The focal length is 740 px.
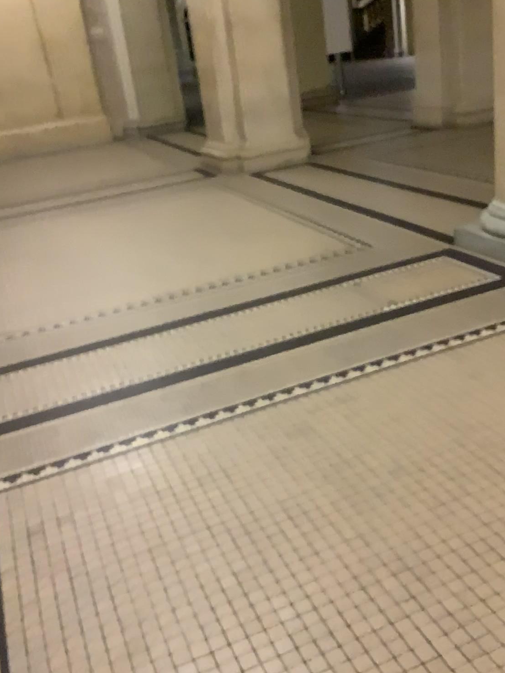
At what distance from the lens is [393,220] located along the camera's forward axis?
4.86 metres

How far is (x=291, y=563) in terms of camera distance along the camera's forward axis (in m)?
1.95

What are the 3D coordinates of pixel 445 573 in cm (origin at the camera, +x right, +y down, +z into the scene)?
(48, 59, 184)

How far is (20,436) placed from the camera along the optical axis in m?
2.84

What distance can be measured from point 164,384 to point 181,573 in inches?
47.4

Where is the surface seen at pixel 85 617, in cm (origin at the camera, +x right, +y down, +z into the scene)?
(-42, 70, 189)

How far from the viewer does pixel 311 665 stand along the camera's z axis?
5.40 ft

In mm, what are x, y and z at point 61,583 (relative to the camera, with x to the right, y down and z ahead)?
(-511, 662, 2017)

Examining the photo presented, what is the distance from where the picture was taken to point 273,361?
3151 millimetres

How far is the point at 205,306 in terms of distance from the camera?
3.91 m

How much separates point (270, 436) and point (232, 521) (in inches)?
18.9

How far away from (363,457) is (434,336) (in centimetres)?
94

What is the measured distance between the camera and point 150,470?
249 cm

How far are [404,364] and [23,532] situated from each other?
1.53 metres

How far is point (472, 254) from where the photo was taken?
13.1 ft

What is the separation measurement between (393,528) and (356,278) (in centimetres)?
210

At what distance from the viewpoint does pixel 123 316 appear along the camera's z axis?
12.9 feet
